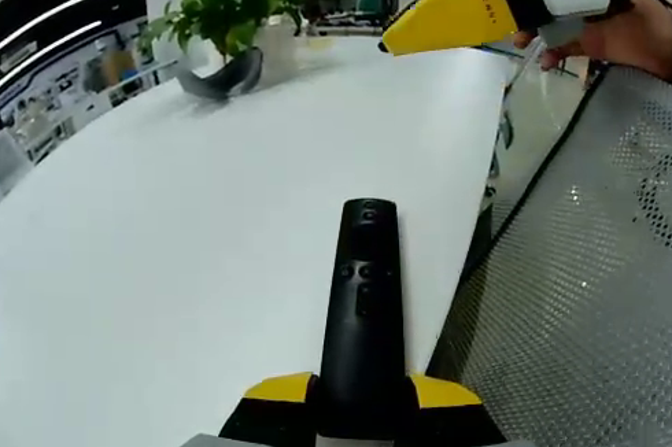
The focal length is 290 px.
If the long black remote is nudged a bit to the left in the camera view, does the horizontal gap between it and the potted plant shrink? yes
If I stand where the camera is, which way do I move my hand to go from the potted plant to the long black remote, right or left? right
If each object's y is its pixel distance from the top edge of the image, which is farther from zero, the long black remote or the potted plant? the long black remote
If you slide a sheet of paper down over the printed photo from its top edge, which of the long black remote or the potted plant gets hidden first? the potted plant
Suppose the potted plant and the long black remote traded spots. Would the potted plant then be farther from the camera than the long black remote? no
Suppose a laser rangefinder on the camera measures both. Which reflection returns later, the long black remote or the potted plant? the potted plant
